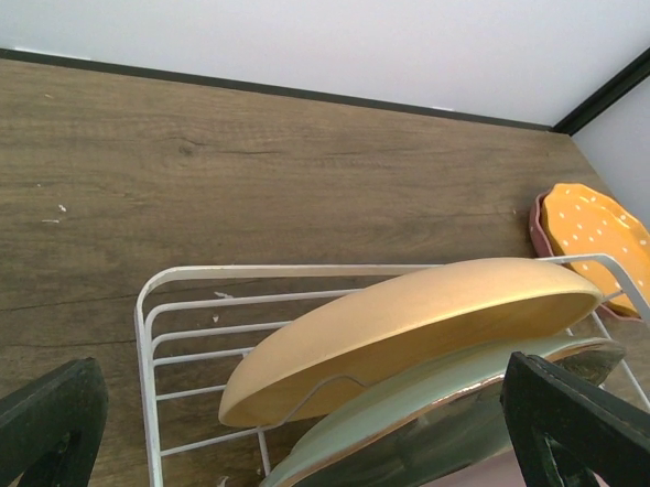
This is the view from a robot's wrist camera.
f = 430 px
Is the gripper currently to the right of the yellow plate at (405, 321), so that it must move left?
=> No.
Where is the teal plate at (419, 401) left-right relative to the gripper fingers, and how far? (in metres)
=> 0.037 m right.
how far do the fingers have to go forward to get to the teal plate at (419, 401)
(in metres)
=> 0.029 m.
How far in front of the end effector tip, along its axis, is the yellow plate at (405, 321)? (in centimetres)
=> 4.8 cm.
